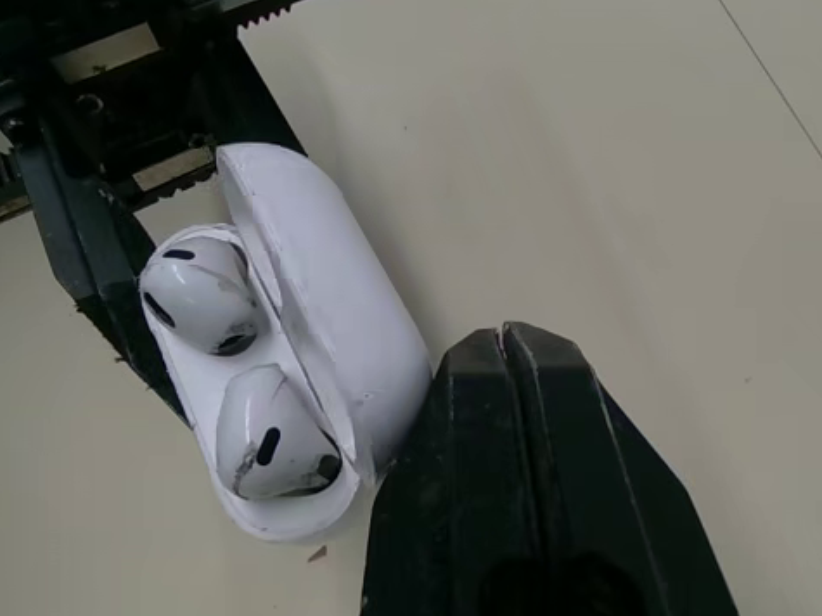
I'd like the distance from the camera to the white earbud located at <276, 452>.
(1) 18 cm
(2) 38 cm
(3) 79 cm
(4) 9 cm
(4)
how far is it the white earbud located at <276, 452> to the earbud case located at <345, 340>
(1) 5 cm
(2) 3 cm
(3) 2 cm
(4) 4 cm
(3)
